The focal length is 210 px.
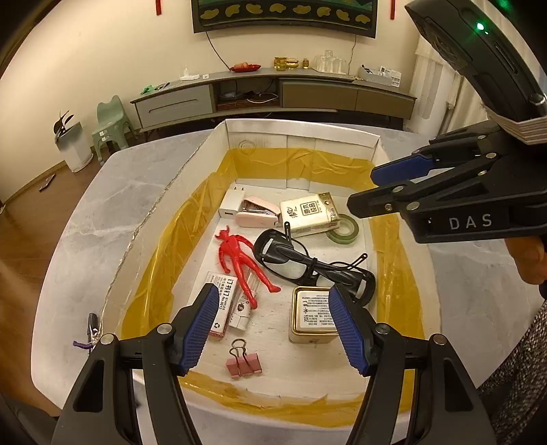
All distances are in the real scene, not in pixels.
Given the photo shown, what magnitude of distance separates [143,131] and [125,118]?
31.3 centimetres

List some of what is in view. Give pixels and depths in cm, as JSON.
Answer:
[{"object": "white cardboard box", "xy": [301, 136], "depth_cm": 26.2}, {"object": "matt grey marbled tabletop", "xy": [113, 205], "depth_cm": 34.5}, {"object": "shiny gold metal tin", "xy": [313, 316], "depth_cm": 17.2}]

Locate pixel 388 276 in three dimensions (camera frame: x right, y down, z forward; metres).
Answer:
(0.119, 0.045, 0.190)

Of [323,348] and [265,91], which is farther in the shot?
[265,91]

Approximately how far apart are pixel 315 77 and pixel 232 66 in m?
0.682

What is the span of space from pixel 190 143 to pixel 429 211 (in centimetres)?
53.3

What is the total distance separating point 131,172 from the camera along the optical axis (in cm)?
41.3

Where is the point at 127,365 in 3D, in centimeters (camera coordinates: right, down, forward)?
(-6.1, 5.5, 5.8)

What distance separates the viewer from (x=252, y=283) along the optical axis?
9.62 inches

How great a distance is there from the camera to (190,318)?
0.081 m

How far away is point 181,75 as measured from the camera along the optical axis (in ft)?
4.099

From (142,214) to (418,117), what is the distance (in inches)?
81.13

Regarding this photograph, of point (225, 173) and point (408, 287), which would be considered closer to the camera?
point (408, 287)

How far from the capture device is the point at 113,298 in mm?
113

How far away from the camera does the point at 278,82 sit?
1223mm

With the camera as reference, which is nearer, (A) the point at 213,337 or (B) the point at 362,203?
(B) the point at 362,203

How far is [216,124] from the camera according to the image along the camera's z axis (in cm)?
153.9

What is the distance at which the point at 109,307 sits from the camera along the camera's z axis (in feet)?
0.354
